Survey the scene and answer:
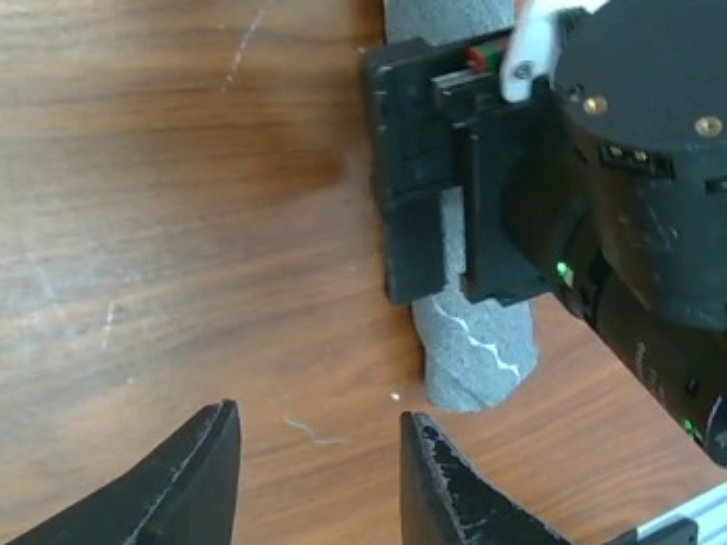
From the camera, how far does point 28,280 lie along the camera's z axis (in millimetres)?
301

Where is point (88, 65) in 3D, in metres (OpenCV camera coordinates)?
(-0.101, -0.076, 0.299)

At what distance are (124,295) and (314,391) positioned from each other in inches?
4.32

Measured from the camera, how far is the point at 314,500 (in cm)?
40.7

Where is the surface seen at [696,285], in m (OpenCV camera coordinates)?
(0.067, 0.003, 0.164)

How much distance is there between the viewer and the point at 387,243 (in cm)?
29.0

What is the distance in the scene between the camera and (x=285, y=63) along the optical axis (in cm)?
34.8

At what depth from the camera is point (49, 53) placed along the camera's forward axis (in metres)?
0.290

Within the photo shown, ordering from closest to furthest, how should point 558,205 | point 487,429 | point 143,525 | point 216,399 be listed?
1. point 143,525
2. point 558,205
3. point 216,399
4. point 487,429

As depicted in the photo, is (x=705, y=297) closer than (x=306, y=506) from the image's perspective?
Yes

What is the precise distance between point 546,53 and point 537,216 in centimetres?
4.8

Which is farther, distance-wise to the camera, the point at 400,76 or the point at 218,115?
the point at 218,115

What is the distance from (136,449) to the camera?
1.121 ft

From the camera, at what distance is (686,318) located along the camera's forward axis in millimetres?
175

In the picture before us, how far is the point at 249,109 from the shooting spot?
0.342 meters

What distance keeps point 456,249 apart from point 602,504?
0.323 m

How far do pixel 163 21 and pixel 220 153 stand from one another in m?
0.056

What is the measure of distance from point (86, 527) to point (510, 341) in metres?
0.337

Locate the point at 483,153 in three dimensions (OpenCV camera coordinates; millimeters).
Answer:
(37, -37, 252)

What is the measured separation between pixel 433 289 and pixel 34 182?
0.500ft

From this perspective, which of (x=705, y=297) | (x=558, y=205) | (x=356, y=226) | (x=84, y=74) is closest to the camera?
(x=705, y=297)

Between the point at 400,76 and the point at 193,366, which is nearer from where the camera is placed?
the point at 400,76

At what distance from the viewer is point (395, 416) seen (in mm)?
429
